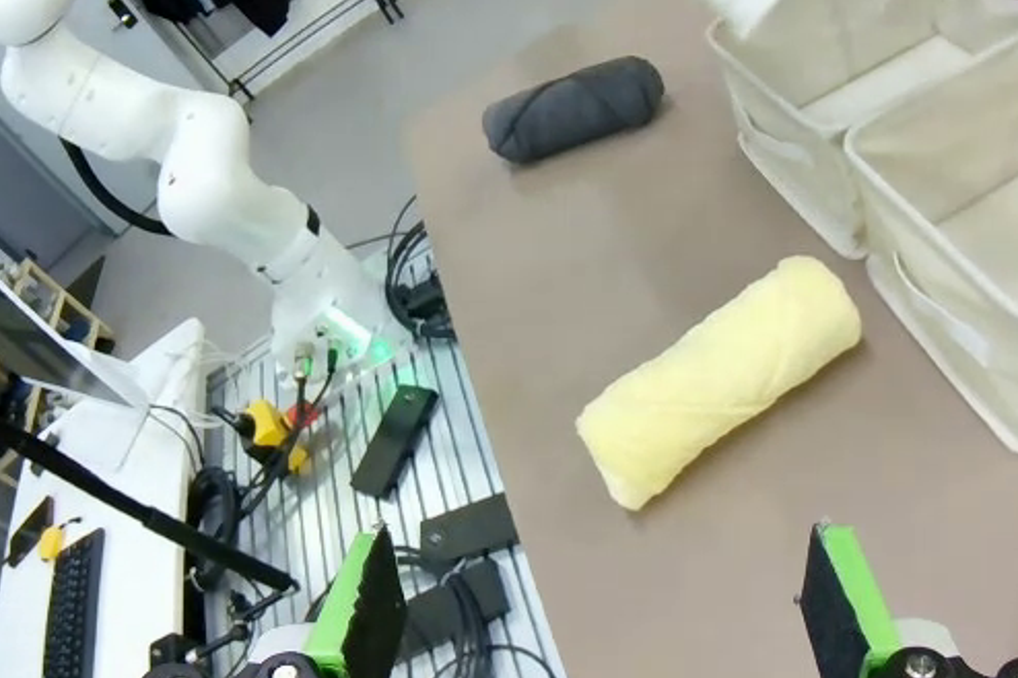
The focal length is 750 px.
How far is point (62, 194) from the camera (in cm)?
384.8
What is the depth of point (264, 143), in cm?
362.0
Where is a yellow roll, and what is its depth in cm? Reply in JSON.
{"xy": [720, 380], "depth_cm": 51.8}
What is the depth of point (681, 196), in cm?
73.6
